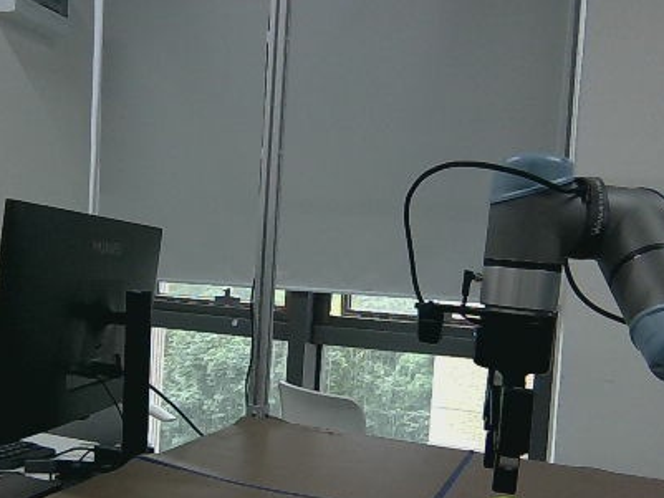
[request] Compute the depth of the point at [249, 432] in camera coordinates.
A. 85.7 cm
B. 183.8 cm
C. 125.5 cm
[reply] C
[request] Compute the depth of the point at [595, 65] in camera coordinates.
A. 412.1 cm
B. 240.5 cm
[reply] B
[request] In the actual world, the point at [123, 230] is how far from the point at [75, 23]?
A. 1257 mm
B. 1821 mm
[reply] B
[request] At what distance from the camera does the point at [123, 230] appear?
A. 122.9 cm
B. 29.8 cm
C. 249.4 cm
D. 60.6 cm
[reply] A
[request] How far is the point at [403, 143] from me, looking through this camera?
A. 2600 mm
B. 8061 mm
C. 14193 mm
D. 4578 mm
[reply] A
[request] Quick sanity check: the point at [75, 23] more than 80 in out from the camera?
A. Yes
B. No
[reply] A
